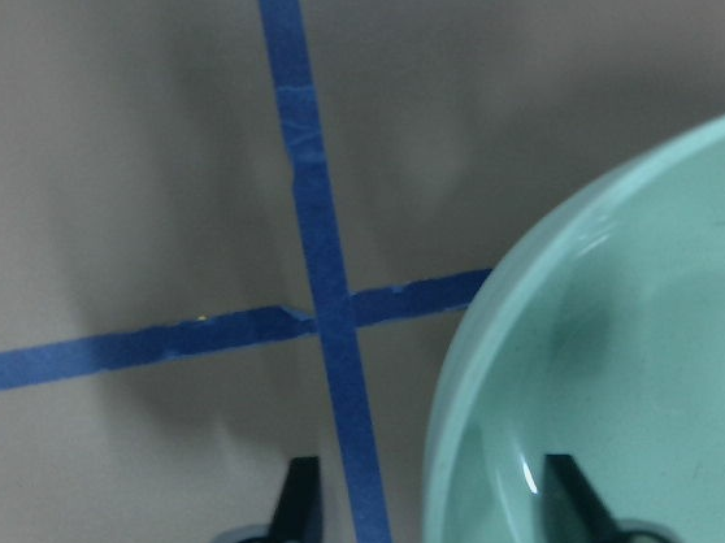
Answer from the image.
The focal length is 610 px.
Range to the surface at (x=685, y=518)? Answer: 7 in
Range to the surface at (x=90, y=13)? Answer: 6 in
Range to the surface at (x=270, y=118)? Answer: 6 in
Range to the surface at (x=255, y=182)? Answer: 6 in
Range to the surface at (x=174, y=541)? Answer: 7 in
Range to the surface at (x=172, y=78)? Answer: 6 in
